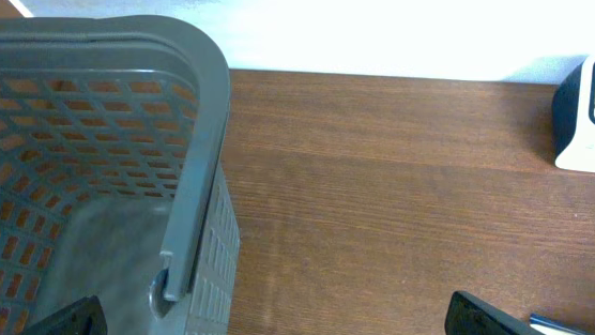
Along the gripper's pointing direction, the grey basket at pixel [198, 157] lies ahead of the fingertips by 11.6 centimeters.
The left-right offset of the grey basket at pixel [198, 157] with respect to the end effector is 4.5 centimeters to the left.
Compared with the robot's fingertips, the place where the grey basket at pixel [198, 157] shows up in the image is higher.
